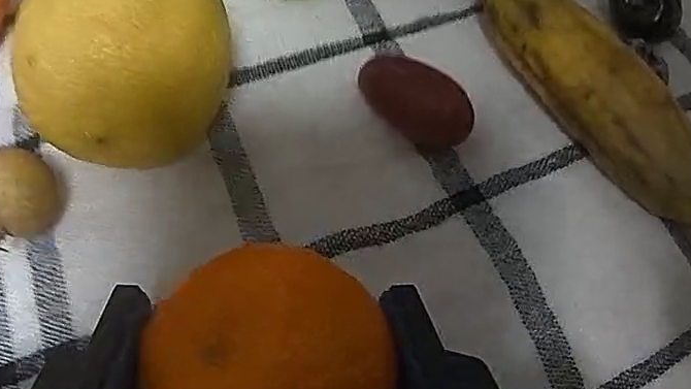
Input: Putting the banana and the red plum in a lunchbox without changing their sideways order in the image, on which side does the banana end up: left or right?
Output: right
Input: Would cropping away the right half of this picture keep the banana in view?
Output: no
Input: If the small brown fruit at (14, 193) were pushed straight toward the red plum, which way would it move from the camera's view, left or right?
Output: right
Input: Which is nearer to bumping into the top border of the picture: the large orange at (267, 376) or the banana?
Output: the banana
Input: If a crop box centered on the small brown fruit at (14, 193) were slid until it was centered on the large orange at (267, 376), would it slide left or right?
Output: right
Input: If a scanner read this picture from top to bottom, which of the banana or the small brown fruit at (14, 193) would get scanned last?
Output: the small brown fruit
